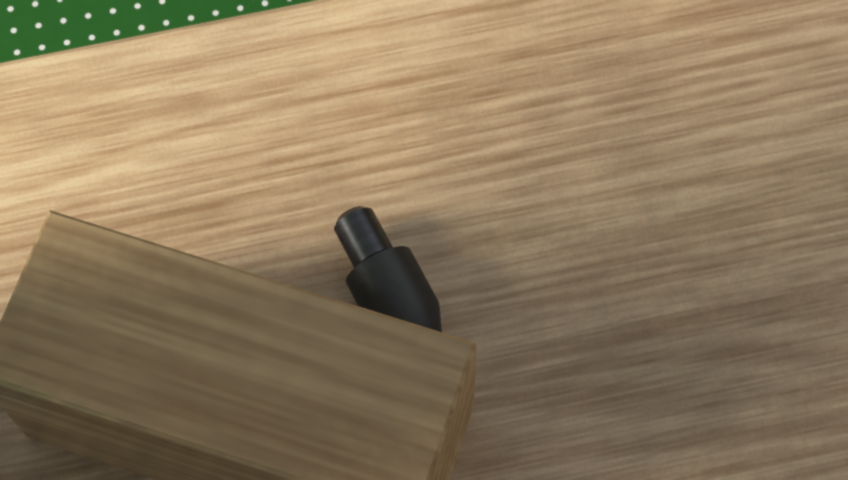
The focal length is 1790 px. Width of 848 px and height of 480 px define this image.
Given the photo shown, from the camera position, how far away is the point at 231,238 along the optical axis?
412 millimetres

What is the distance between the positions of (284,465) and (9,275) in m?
0.100

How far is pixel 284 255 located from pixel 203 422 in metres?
0.071

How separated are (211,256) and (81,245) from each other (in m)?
0.053

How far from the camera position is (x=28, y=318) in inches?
14.00

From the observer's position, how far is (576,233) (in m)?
0.411

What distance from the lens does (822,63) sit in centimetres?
42.6

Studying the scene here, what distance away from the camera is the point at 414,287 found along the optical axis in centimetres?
39.0

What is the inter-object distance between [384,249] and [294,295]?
4.5 centimetres

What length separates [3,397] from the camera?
0.362 m

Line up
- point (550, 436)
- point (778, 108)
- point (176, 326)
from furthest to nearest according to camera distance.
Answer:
point (778, 108), point (550, 436), point (176, 326)

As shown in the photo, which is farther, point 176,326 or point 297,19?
point 297,19

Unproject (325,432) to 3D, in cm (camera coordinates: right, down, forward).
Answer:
(-1.9, 3.7, 34.6)

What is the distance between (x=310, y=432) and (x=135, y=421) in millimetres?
34

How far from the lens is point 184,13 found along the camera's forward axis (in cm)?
126.7

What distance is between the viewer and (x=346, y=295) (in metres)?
0.406

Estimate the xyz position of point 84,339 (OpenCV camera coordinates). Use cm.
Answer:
(-6.7, 2.0, 35.4)

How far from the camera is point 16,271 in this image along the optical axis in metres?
0.409

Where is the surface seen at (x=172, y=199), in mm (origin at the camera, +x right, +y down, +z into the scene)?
(-58, -9, 415)

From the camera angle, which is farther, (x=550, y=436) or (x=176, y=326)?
(x=550, y=436)

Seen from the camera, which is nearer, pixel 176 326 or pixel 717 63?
pixel 176 326

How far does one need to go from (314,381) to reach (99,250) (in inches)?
2.04

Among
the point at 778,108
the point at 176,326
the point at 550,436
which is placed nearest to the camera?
the point at 176,326
